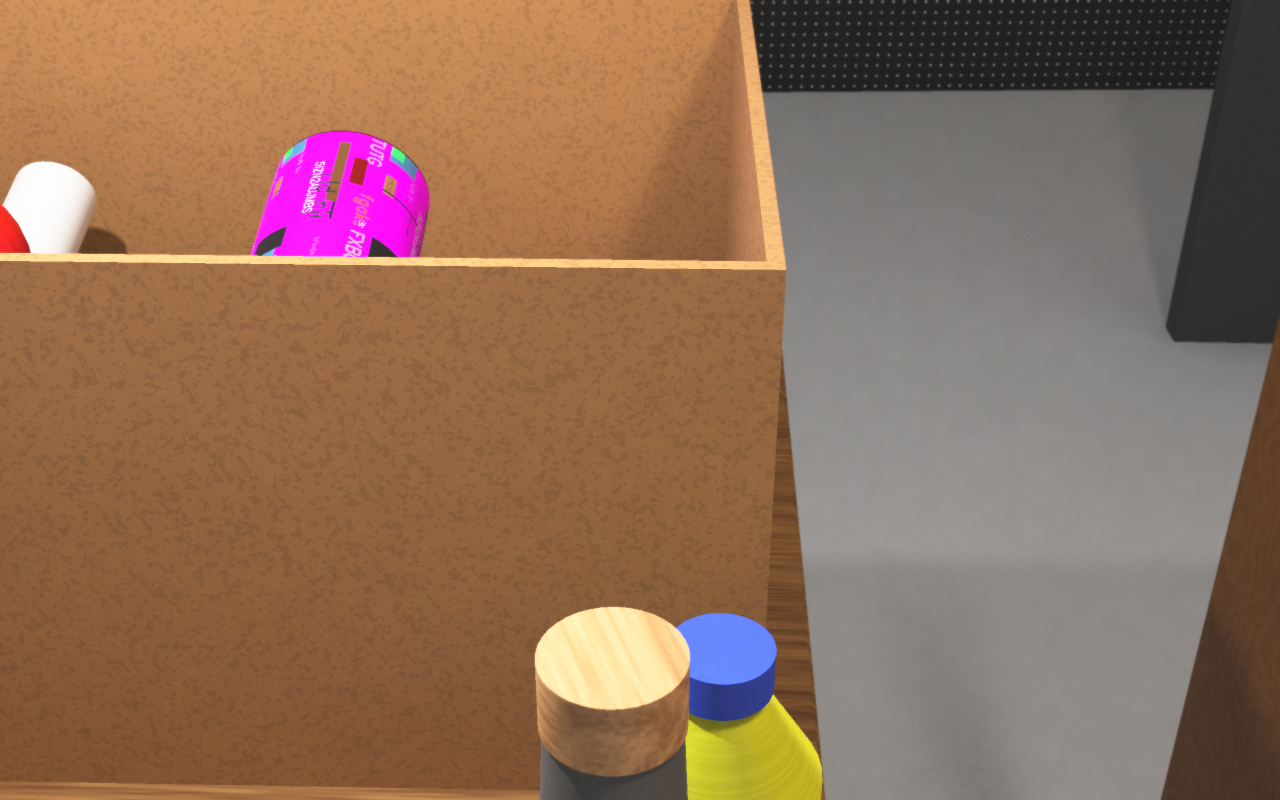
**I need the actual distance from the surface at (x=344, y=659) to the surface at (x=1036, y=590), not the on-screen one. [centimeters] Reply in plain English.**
Around 151.5 centimeters, point to point.

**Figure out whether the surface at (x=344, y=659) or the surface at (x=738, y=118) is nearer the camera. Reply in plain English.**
It looks like the surface at (x=344, y=659) is nearer.

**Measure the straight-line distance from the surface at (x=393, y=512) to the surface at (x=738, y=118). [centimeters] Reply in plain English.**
About 26.0 centimeters apart.

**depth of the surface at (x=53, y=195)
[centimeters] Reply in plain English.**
Looks like 72.0 centimeters.

